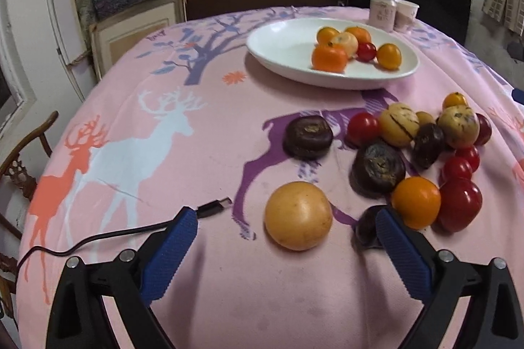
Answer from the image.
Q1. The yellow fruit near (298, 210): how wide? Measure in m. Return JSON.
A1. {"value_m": 0.041}

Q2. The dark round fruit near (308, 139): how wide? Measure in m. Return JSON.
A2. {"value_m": 0.041}

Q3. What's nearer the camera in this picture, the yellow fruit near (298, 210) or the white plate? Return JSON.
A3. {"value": "yellow fruit"}

